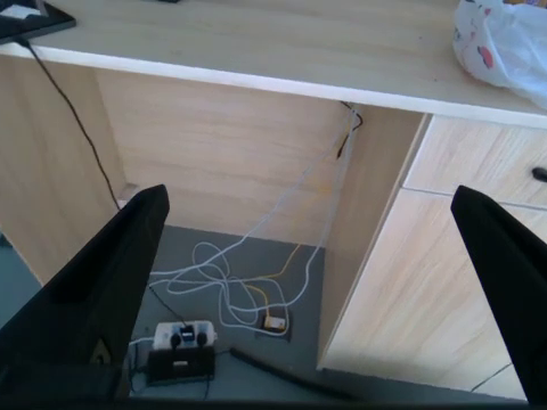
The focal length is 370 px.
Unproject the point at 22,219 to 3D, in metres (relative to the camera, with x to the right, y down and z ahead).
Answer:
(-0.539, 0.031, 0.811)

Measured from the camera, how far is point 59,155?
886 mm

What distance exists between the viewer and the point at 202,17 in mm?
538

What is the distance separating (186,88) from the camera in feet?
3.167

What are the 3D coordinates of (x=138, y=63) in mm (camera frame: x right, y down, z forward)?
(-158, -166, 442)

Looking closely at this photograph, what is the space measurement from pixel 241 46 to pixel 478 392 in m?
1.108

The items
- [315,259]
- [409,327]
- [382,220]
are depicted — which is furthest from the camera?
[315,259]

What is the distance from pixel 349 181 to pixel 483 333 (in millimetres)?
466

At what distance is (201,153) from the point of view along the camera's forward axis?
111.8 cm

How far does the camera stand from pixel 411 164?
1.645 feet

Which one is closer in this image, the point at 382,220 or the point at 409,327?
the point at 382,220

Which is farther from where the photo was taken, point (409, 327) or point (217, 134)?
point (217, 134)

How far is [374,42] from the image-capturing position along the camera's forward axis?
20.64 inches

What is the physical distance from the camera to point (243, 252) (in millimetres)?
1328

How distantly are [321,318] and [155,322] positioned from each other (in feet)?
1.717

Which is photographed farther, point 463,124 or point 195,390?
point 195,390

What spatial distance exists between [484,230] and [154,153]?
1124 mm

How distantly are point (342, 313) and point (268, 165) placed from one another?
49.5 cm

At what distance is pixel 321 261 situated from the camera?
1.315 metres

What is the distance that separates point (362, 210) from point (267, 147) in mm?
415

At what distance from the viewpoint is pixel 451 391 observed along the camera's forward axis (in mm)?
1043

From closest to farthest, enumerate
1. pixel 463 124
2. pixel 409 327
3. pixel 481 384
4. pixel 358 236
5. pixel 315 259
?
pixel 463 124
pixel 358 236
pixel 409 327
pixel 481 384
pixel 315 259

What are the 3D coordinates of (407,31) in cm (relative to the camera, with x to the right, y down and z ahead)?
(20.3, -26.3, 55.9)
